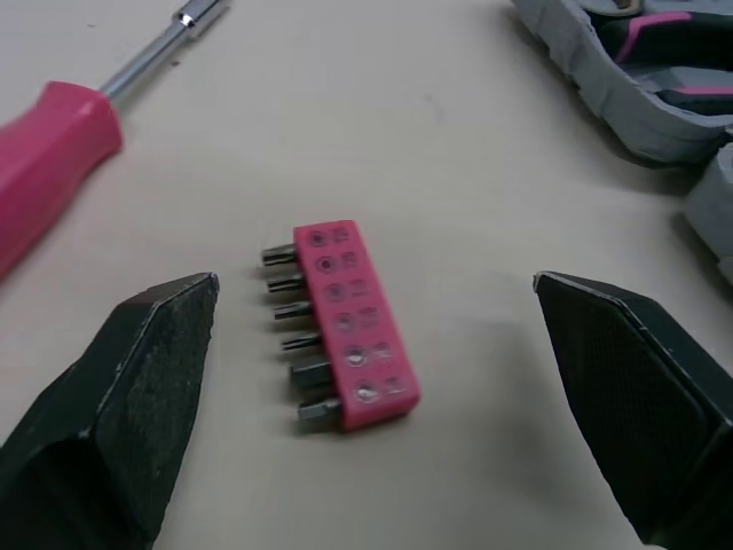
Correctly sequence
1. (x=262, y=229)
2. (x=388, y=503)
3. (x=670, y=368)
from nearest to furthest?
(x=670, y=368) → (x=388, y=503) → (x=262, y=229)

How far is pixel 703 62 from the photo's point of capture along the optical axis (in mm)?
165

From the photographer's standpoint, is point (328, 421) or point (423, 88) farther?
point (423, 88)

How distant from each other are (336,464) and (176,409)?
0.03 m

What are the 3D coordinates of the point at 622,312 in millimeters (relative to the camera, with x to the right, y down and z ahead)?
(40, 6, 70)

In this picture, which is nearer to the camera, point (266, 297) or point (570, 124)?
point (266, 297)

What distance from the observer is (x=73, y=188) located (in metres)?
0.12

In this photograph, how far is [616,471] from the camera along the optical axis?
0.07 metres

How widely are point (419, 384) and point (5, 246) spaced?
3.91 inches

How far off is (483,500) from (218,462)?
52 millimetres

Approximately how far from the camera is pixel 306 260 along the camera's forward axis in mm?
107

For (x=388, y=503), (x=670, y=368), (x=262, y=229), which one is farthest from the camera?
(x=262, y=229)

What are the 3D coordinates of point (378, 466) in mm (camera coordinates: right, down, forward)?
(2, 39, 91)

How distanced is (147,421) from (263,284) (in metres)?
0.05

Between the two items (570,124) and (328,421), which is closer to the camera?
(328,421)

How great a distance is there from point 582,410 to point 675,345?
22 mm

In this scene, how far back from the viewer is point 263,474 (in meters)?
0.09

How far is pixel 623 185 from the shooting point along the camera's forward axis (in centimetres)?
13.7

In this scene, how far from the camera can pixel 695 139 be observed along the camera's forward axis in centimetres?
13.4

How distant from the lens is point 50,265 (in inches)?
4.40

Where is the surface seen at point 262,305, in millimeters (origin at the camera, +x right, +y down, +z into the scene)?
(-25, 8, 108)

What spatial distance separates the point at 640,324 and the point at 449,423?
0.04m

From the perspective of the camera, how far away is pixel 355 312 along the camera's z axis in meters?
0.10
